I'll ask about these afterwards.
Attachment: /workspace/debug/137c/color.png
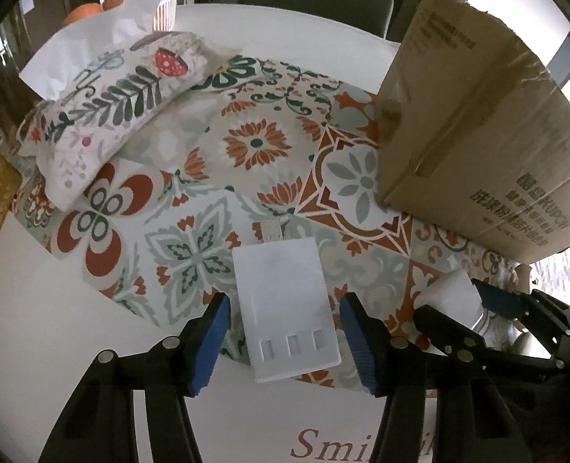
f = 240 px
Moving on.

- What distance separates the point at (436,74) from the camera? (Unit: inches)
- 3.8 inches.
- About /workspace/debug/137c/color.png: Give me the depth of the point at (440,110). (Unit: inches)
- I'd say 3.7 inches.
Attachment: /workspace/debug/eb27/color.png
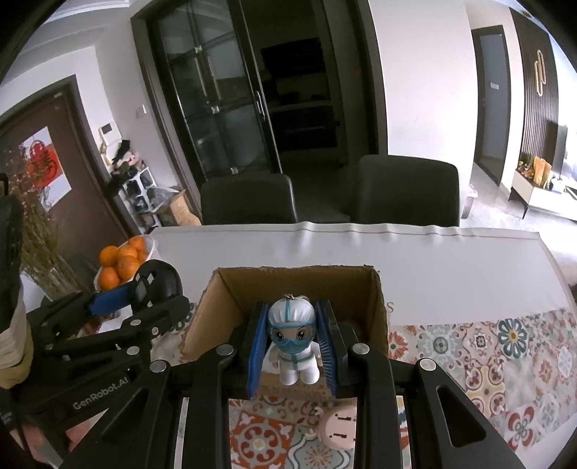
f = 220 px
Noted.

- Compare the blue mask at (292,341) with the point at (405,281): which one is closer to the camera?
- It's the blue mask at (292,341).
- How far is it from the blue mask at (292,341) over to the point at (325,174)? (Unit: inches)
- It's about 99.3 inches.
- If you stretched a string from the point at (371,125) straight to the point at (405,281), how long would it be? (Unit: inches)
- It comes to 48.0 inches.
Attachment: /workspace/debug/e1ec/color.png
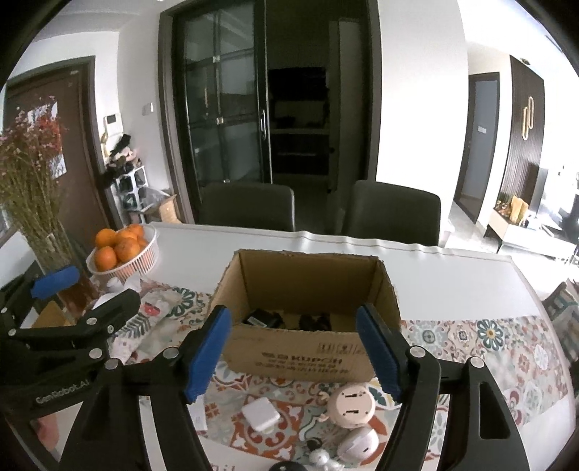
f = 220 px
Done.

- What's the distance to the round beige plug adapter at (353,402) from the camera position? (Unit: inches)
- Roughly 9.9 inches from the viewpoint.
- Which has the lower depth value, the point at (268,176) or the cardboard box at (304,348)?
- It looks like the cardboard box at (304,348) is nearer.
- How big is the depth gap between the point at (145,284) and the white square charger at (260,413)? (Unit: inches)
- Looks like 6.6 inches.
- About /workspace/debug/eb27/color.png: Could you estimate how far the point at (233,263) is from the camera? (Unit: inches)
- The camera is 22.2 inches from the point at (233,263).
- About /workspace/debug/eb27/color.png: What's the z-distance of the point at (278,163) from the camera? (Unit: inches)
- Estimated at 60.8 inches.
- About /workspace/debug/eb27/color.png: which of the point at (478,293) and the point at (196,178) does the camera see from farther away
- It's the point at (196,178).
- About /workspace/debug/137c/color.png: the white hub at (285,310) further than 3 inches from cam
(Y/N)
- Y
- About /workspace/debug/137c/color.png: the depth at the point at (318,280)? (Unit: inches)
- Around 4.8 inches.
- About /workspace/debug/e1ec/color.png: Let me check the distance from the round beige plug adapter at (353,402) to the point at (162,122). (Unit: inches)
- Just about 76.9 inches.
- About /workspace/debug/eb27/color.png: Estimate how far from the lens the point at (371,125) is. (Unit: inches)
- 50.1 inches or so.
